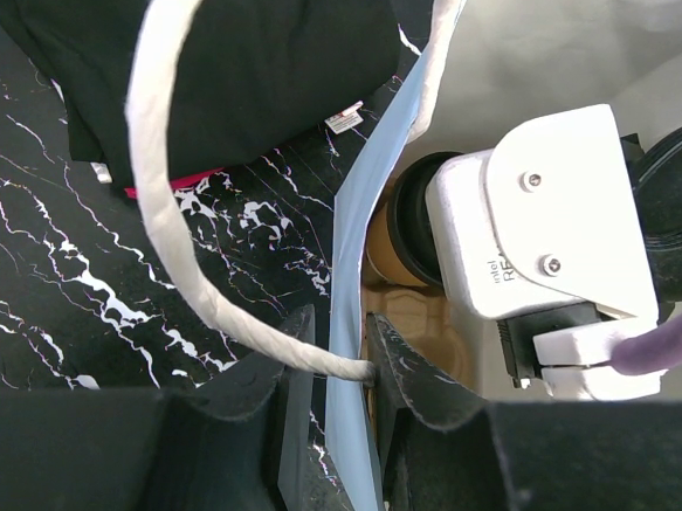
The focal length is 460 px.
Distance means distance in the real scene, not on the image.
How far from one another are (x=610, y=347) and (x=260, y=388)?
7.8cm

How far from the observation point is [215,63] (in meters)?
0.352

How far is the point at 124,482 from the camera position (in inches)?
1.20

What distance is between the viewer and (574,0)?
172 millimetres

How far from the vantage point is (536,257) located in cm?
11.2

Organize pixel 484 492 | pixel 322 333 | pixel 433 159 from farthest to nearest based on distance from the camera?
pixel 322 333
pixel 433 159
pixel 484 492

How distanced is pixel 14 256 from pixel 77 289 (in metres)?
0.053

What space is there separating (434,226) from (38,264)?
1.133 feet

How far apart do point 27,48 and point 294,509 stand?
14.97 inches

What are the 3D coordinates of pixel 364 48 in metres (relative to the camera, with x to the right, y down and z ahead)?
(0.019, -0.167, 0.369)

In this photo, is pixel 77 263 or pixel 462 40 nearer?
pixel 462 40

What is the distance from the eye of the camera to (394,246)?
0.272 metres

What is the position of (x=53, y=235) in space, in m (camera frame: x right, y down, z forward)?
(-0.225, -0.016, 0.358)

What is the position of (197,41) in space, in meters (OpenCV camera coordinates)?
(-0.110, -0.164, 0.351)

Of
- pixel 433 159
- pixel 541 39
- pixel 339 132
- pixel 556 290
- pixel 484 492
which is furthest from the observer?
pixel 339 132

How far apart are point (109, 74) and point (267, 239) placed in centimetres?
16.6

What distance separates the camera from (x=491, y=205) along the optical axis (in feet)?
0.368

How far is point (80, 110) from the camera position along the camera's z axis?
31.5 cm

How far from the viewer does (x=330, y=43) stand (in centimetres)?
36.3

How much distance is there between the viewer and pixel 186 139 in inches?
13.33

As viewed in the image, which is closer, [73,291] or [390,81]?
[73,291]

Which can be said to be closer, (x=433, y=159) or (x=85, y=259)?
(x=433, y=159)
